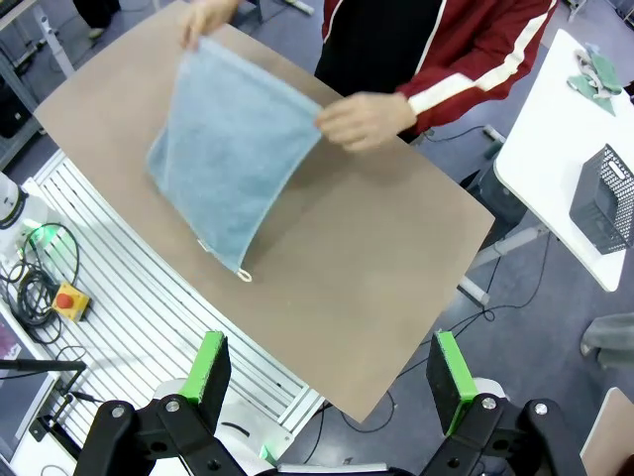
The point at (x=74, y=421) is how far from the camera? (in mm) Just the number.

687

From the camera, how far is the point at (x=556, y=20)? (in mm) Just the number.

2801

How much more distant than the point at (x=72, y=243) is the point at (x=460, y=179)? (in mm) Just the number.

1106

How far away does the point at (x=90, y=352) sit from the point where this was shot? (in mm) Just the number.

751

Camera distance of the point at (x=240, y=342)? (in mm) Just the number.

818

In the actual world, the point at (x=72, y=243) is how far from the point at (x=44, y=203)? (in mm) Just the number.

161

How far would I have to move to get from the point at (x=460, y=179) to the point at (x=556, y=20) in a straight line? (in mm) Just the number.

2978

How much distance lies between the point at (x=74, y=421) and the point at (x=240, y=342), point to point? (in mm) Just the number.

512

